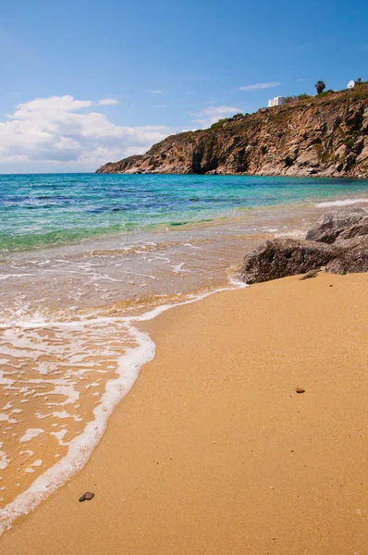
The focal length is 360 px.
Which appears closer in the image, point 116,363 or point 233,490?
point 233,490

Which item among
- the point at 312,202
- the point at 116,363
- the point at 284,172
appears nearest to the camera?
the point at 116,363

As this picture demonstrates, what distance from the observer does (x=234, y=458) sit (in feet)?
7.83

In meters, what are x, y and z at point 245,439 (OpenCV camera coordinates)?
(0.44, 1.16, 2.55)

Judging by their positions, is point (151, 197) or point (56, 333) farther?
point (151, 197)

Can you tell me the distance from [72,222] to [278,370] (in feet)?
43.9

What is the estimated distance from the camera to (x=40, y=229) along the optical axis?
1315cm

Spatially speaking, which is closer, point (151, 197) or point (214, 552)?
point (214, 552)

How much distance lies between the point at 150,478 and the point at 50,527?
61cm

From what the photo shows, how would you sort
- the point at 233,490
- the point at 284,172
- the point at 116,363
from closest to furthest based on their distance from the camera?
the point at 233,490 < the point at 116,363 < the point at 284,172

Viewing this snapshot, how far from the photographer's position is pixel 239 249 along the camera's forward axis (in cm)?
962

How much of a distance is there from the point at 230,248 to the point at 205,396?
6.99 metres

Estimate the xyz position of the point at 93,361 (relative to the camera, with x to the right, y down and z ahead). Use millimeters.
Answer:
(-981, 910, 3887)

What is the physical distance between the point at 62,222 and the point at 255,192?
2180 centimetres

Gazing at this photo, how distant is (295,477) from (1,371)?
2.97 metres

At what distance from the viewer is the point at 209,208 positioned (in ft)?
69.2

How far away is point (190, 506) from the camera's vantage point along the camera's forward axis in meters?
2.07

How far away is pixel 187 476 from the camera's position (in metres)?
2.28

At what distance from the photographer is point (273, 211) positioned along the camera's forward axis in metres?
18.7

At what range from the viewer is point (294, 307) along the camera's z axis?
16.3 ft

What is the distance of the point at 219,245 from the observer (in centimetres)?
1018

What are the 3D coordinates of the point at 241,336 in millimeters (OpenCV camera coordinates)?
(684, 695, 4230)

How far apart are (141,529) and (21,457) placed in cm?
109
